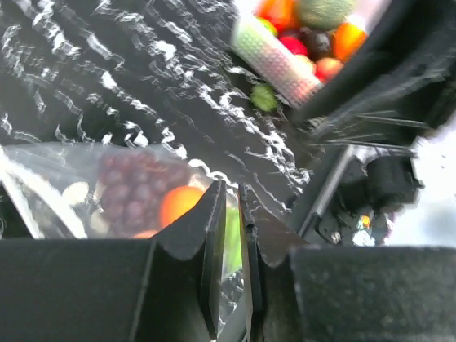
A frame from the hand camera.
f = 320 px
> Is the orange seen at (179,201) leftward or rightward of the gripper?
Left
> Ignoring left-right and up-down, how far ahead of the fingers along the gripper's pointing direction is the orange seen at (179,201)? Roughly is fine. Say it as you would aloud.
Fourteen centimetres
